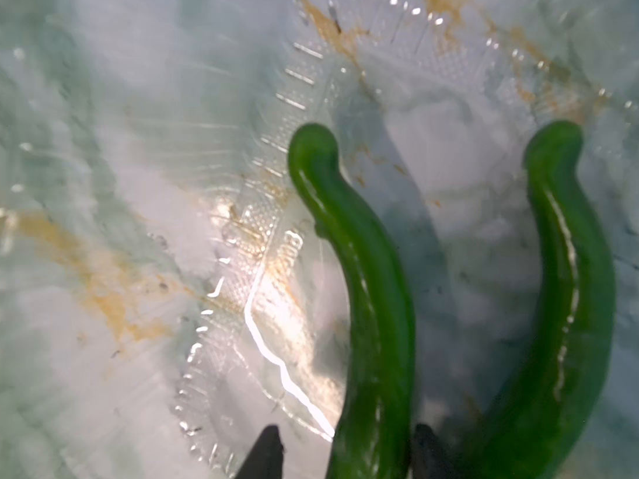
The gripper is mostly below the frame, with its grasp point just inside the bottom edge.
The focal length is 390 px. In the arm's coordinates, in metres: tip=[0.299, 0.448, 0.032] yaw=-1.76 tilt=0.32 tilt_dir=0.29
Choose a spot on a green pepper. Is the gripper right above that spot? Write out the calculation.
Green pepper: pixel (366, 474)
Going straight down, the gripper lands at: (334, 449)
Error right in the picture ≈ 0.007 m
Error up in the picture ≈ -0.002 m
Picture right, in the arm's axes = (cos(yaw), sin(yaw)) = (cos(-1.76), sin(-1.76)) = (-0.188, -0.982)
Picture up, in the arm's axes = (-sin(yaw), cos(yaw)) = (0.982, -0.188)
Move = error right × picture right + error up × picture up = 0.007 × (-0.188, -0.982) + (-0.002) × (0.982, -0.188) = (-0.003, -0.006) m
Goal = tip + move = (0.299, 0.448) + (-0.003, -0.006) = (0.296, 0.442) m
Distance to move = √((-0.003)² + (-0.006)²) = 0.007 m
Lined up (within 0.02 m)? 0.007 < 0.02, so yes
